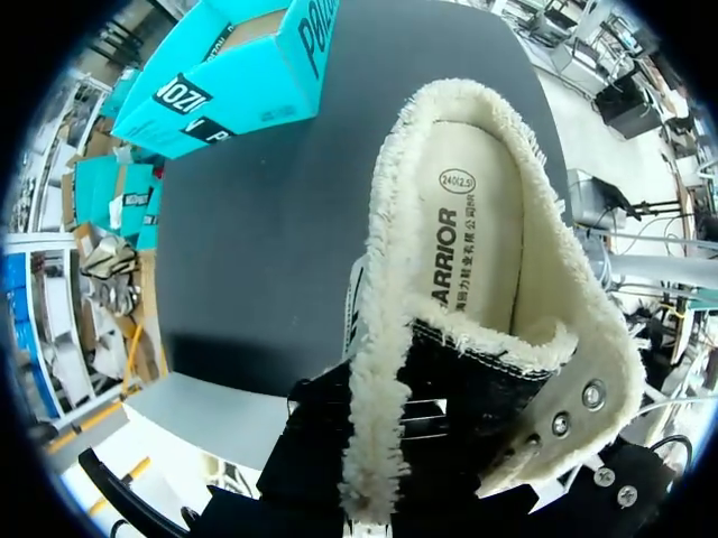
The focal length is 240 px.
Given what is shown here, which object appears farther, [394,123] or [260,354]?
[260,354]

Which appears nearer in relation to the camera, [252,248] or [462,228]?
[462,228]

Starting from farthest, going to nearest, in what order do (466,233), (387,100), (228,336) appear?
(228,336) > (387,100) > (466,233)

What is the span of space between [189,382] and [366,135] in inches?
18.00

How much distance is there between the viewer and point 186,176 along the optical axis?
0.271 meters

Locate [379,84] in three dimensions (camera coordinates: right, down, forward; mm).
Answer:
(20, -269, 253)

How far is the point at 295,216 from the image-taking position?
0.891 feet

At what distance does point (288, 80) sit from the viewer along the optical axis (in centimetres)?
17.2

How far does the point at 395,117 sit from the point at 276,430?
413 mm

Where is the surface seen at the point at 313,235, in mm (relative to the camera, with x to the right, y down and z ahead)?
(-61, -47, 273)

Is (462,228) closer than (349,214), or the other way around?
(462,228)

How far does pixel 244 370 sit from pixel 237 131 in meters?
0.342

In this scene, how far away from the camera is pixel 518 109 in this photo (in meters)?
0.247

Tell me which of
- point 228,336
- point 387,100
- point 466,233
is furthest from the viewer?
point 228,336

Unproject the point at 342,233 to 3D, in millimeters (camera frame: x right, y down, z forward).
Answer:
(-26, -49, 272)

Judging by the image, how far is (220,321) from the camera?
285mm

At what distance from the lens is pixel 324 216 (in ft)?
0.888

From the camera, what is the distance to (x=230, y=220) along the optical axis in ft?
0.899

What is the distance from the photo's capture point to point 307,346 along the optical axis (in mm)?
284

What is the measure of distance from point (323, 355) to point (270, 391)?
4.12 inches

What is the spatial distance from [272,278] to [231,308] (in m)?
0.078

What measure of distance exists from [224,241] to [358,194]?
18.7 cm

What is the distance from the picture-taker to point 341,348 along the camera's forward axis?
281 mm
